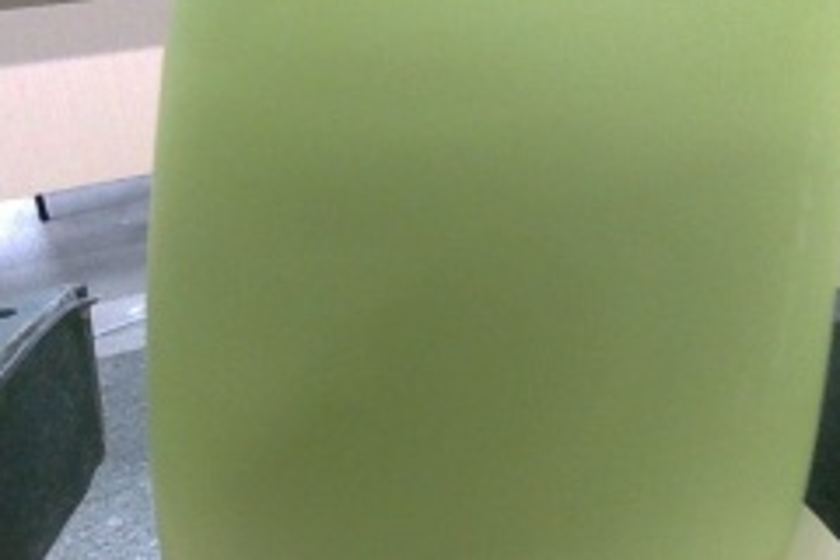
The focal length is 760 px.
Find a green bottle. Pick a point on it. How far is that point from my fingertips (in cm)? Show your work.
Where the fingertips would meet: at (442, 302), depth ≈ 11.2 cm
Green bottle: at (498, 260), depth ≈ 5.8 cm
Forward = object depth - fingertip depth = 5.8 - 11.2 = -5.4 cm
Right of the fingertips ≈ -0.1 cm
Down from the fingertips ≈ -0.6 cm
Total distance = √(forward² + right² + down²) = √((-5.4)² + (-0.1)² + (-0.6)²) = 5.4 cm
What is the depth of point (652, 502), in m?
0.063
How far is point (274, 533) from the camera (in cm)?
6.6
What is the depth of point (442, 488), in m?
0.062
